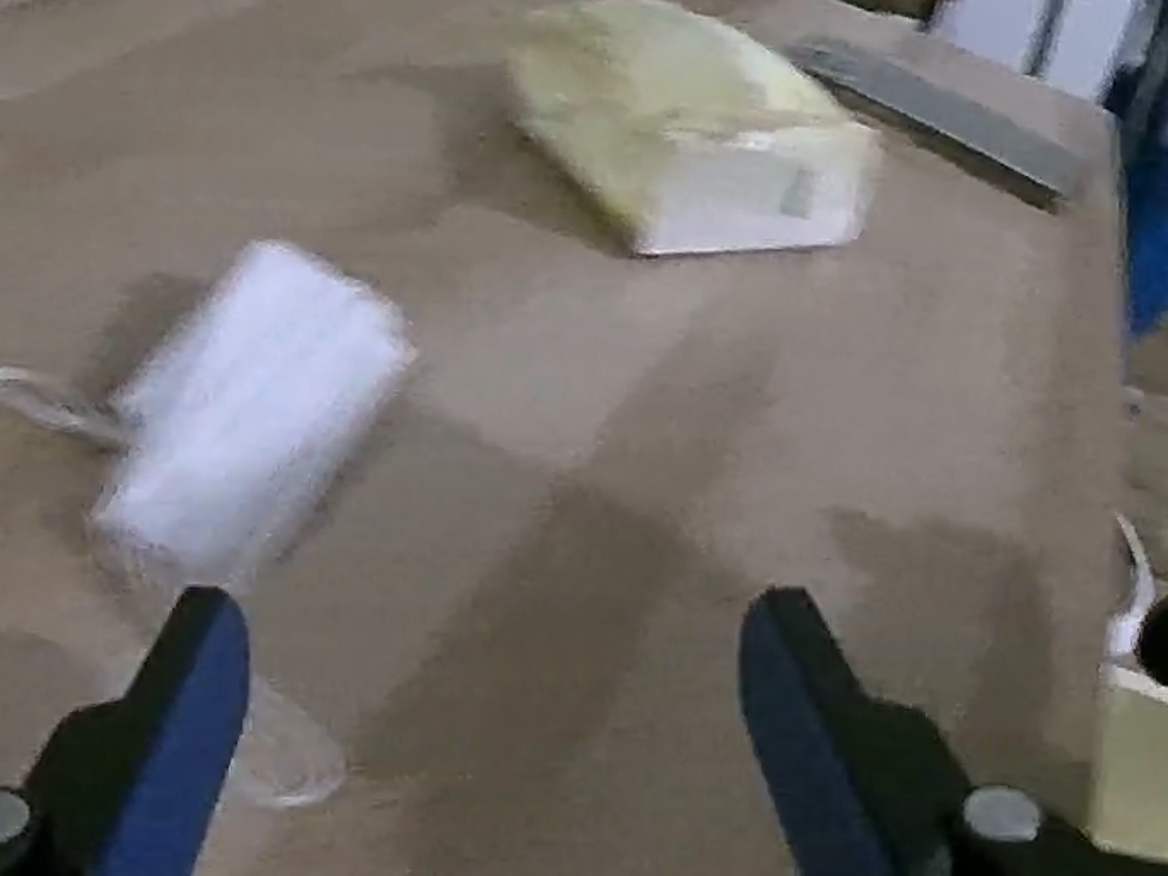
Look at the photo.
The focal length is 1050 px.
<question>If the yellow tissue pack and the white face mask swapped places, which way would the white face mask have to move across the image, right or left?</question>
<answer>right</answer>
<question>If a level laser beam moves upward across the image from its bottom, which of the white face mask or the yellow tissue pack does it cross first?</question>
<answer>the white face mask</answer>
<question>Claim one: the white face mask sits left of the yellow tissue pack. Claim two: the white face mask sits right of the yellow tissue pack. Which claim is true, the first claim or the second claim?</question>
<answer>the first claim</answer>
<question>Sweeping your gaze down the frame from its upper edge, which would you notice first, the yellow tissue pack or the white face mask?</question>
<answer>the yellow tissue pack</answer>
